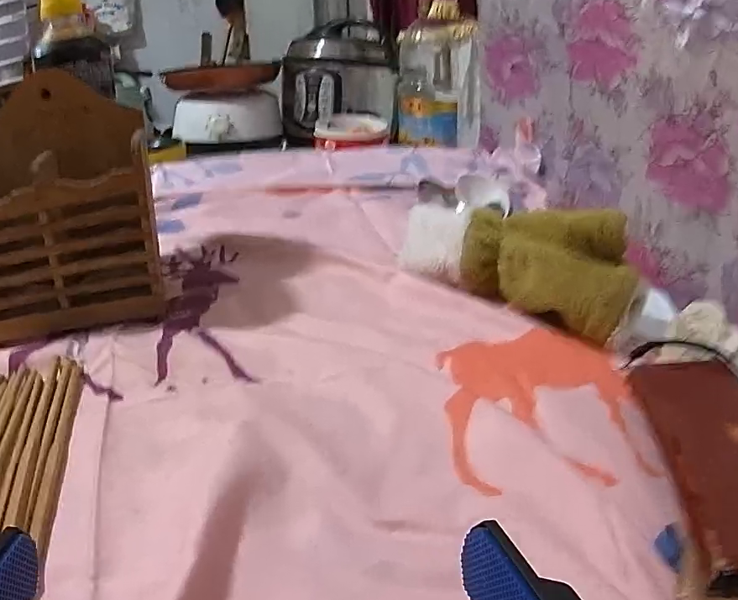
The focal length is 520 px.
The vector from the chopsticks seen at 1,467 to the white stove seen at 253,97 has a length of 88.6 cm.
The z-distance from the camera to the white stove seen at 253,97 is 94.9 cm.
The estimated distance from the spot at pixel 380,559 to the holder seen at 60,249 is 28.1 cm.
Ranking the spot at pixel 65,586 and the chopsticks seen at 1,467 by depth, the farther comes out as the chopsticks seen at 1,467.
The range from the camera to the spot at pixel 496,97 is 75.9 cm.
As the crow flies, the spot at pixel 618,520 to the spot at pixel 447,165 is 60.4 cm.
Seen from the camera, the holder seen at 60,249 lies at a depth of 30.4 cm.
